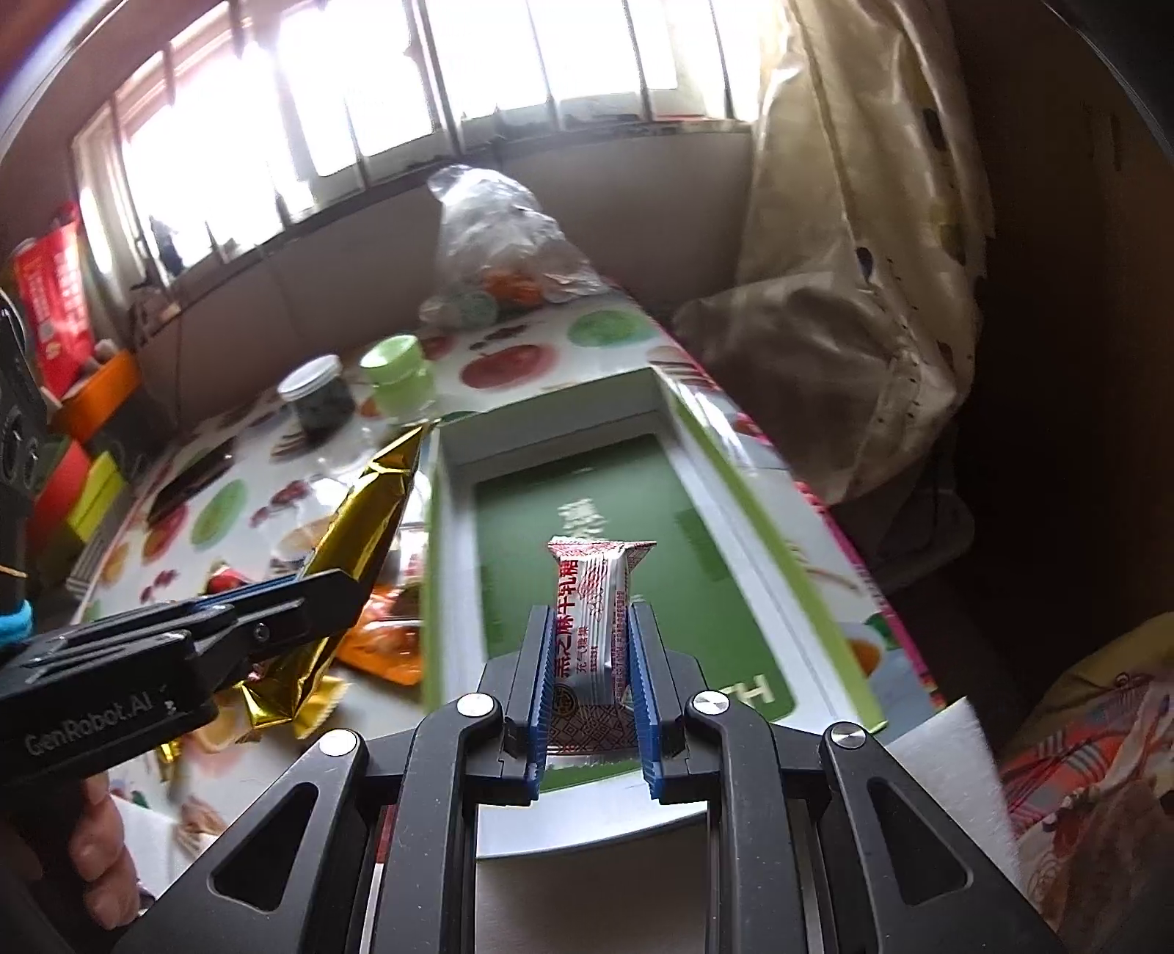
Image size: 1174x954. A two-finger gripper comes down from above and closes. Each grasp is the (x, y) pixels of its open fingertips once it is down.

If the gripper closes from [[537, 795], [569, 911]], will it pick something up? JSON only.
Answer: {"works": true}

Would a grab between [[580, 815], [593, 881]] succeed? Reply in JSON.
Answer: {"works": true}

